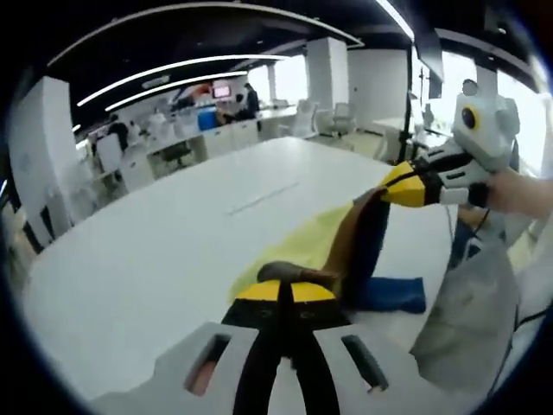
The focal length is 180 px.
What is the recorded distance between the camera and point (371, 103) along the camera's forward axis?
405.7 centimetres

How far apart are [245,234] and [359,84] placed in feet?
17.62

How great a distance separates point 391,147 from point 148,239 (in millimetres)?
2564

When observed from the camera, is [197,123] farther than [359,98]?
No

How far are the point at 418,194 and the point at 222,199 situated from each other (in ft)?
1.97

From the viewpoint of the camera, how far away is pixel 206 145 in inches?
84.14

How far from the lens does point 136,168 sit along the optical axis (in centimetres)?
163.7

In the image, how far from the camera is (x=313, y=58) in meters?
3.38

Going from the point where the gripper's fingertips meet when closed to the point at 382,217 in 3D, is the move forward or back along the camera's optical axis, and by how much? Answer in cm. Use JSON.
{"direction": "forward", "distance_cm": 6.0}

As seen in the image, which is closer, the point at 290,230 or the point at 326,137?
the point at 290,230

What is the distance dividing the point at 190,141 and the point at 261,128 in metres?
1.74

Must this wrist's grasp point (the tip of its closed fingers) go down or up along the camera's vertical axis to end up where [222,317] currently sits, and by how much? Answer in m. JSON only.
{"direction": "down", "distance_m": 0.162}

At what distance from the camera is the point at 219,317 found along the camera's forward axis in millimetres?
277

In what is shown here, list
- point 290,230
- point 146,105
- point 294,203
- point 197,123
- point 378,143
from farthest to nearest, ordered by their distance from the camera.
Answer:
point 146,105, point 378,143, point 197,123, point 294,203, point 290,230

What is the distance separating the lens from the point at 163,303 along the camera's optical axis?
29.0 cm

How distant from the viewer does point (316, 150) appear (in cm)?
99.6

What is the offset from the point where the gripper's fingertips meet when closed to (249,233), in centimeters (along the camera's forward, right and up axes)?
(35.1, -8.9, -3.0)

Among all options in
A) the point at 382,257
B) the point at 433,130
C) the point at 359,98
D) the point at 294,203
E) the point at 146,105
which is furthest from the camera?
the point at 146,105

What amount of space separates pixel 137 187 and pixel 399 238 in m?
2.50

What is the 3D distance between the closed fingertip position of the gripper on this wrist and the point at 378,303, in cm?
26.6

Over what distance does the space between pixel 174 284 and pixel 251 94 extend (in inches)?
192.54

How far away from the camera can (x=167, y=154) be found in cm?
260.9

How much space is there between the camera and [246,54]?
4.06m

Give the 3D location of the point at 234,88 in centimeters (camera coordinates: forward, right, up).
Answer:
(659.6, -211.9, 489.9)

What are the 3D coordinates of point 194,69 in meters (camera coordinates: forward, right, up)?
(4.599, -3.120, 4.659)

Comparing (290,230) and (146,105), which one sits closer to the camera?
(290,230)

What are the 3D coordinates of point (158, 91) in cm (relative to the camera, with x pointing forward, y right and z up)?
(500.1, -499.3, 443.6)
